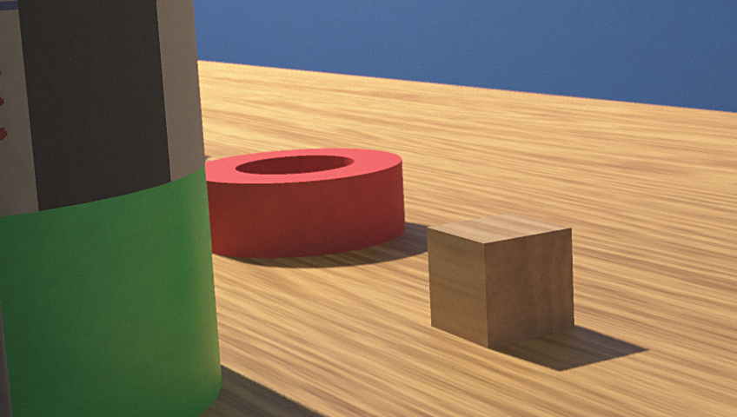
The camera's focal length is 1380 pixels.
Compute the depth of the block at pixel column 501, row 279 in camera coordinates. (in cm) Return JSON.
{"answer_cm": 25.7}

Is pixel column 43, row 28 nearer the camera than pixel column 275, row 219 is? Return JSON.
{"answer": true}

What is the depth value of pixel column 543, row 294? (in cm) Return JSON.
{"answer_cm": 26.3}

